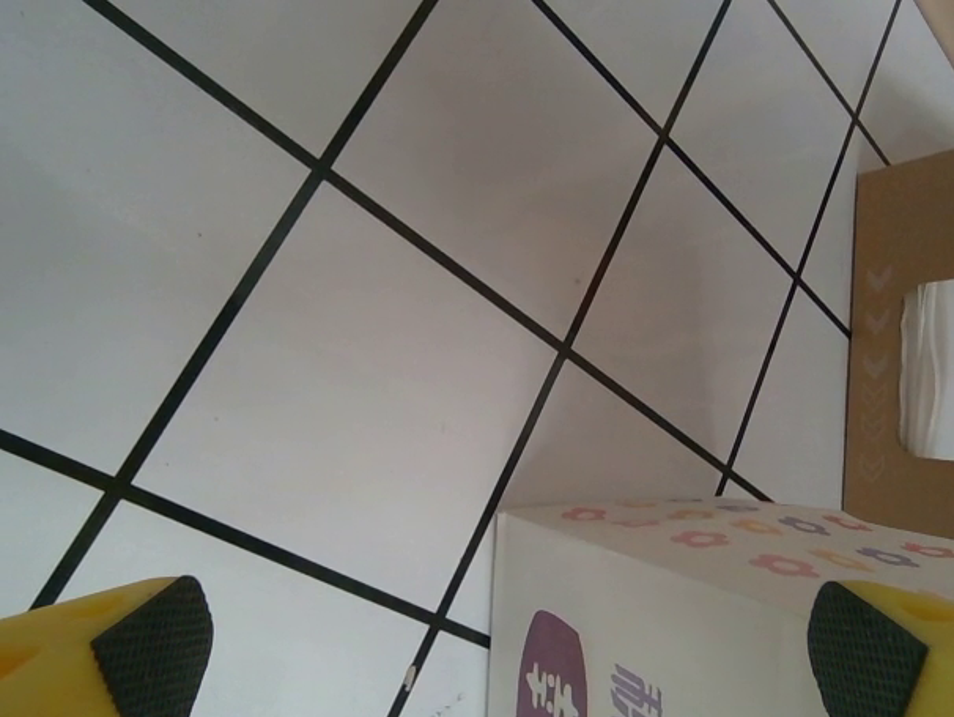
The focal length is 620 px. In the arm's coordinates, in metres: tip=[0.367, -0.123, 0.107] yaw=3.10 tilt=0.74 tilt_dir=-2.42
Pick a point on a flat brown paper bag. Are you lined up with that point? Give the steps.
Flat brown paper bag: pixel (876, 315)
Where the gripper would land if it went straight down: (317, 509)
Gap right in the image: about 0.264 m
Gap up in the image: about 0.070 m
Image right, in the arm's axes = (cos(yaw), sin(yaw)) = (cos(3.10), sin(3.10)) = (-0.999, 0.042)
Image up, in the arm's axes = (-sin(yaw), cos(yaw)) = (-0.042, -0.999)
Move = gap right * image right + gap up * image up = 0.264 * (-0.999, 0.042) + 0.070 * (-0.042, -0.999) = (-0.267, -0.059) m
Target = tip + move = (0.367, -0.123) + (-0.267, -0.059) = (0.100, -0.182) m
Length of the move = sqrt((-0.267)^2 + (-0.059)^2) = 0.273 m
Lined up (within 0.02 m)? 0.273 >= 0.02, so no
